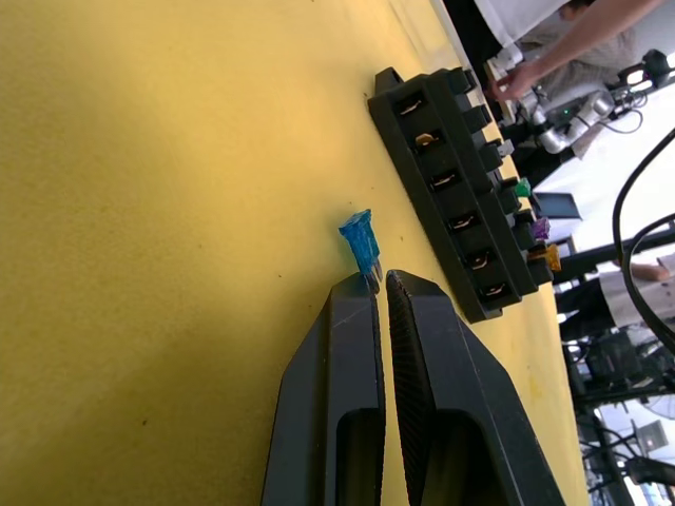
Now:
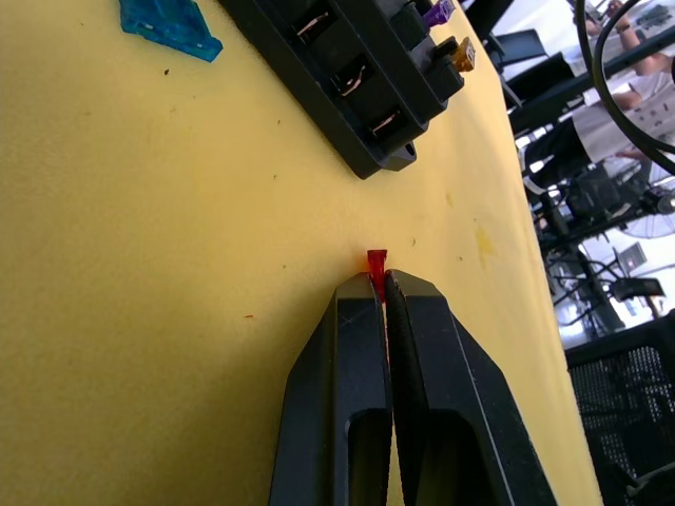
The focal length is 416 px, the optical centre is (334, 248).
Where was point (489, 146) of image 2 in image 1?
[538, 304]
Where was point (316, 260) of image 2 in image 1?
hidden
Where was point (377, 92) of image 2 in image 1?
[494, 270]
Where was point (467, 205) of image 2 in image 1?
[524, 353]
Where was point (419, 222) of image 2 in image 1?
hidden
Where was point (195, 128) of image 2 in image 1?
hidden
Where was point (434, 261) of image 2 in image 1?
hidden
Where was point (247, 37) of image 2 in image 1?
[419, 219]
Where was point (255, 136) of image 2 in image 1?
hidden
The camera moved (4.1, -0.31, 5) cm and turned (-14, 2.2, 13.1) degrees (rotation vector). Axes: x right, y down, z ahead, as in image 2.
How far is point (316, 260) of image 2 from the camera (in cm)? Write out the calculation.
In image 1: hidden, so can't triangulate
Depth by eye ≈ 9.6 cm
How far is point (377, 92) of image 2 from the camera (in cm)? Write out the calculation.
In image 1: (494, 270)
Lens distortion: small
Corrected for the turn = (494, 270) rotated by (14, -2.2, -13.1) degrees = (469, 133)
Disparity in x = 469 - 377 = 92 px
Pixels from centre = 469 - 334 = 135 px
Depth = (focal length × move right - pixels from centre × move ahead) / disparity = (416 × 4.1 - 135 × 5) / 92 = (1705.6 - 675) / 92 = 1030.6 / 92 = 11.2 cm
